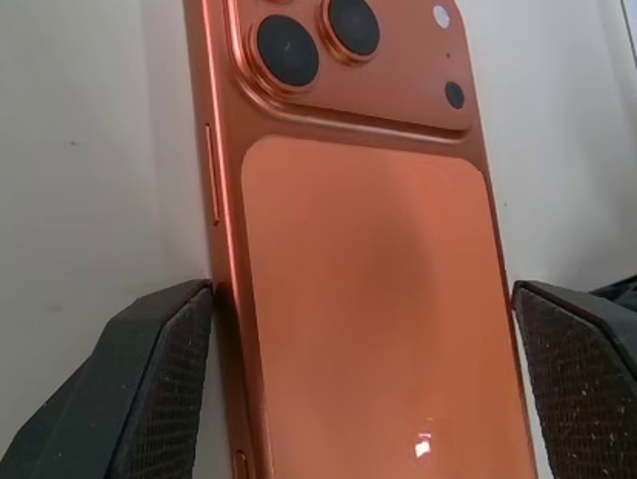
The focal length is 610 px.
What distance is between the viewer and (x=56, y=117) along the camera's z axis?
0.308ft

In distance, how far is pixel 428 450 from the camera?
11.6 centimetres

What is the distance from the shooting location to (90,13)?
0.329ft

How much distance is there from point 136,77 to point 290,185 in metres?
0.03

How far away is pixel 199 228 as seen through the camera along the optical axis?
0.343 feet

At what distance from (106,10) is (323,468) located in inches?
3.38

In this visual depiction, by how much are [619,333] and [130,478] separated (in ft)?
0.20

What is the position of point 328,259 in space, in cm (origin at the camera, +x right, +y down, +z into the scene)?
(0.2, 0.4, 11.1)

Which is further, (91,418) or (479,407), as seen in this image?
(479,407)

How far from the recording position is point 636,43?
0.784 feet

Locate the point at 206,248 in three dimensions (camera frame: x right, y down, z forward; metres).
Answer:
(-0.019, 0.002, 0.105)

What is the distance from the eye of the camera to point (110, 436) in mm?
62

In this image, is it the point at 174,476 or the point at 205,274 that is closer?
the point at 174,476

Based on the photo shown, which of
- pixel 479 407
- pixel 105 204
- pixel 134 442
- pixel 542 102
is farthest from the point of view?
pixel 542 102

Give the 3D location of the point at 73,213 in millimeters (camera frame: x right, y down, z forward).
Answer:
(-38, -4, 92)

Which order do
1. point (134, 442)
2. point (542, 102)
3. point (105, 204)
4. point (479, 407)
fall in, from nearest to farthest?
point (134, 442) → point (105, 204) → point (479, 407) → point (542, 102)

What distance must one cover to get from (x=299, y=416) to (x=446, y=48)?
94 millimetres

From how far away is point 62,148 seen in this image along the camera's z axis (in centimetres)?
9.3

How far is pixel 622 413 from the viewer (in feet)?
0.23

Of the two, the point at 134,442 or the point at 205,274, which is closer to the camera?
the point at 134,442

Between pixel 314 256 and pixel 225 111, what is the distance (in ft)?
0.10

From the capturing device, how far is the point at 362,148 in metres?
0.12

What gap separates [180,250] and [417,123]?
0.06m
